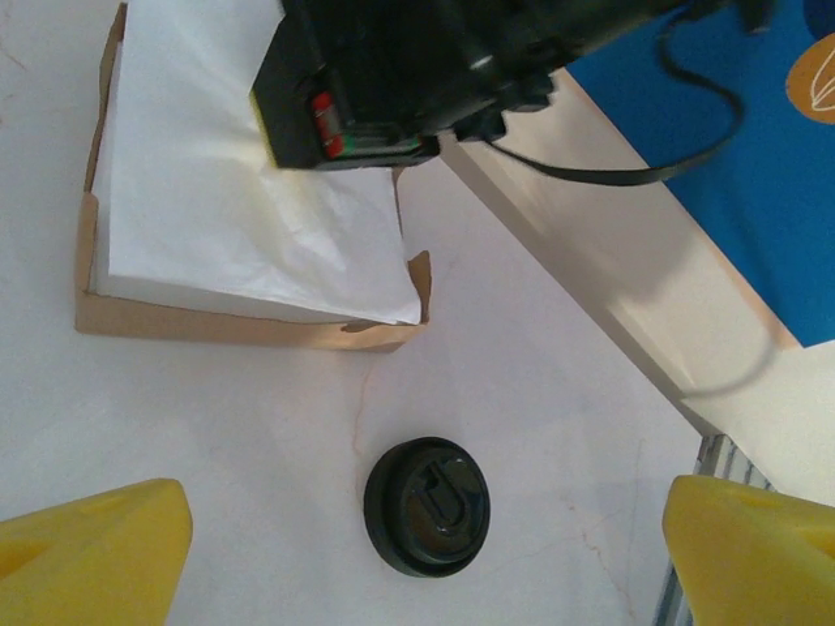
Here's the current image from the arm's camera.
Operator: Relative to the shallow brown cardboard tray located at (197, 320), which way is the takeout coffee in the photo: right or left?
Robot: right
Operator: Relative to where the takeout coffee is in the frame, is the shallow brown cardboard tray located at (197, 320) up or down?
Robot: up
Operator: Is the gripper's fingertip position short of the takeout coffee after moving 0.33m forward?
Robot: no
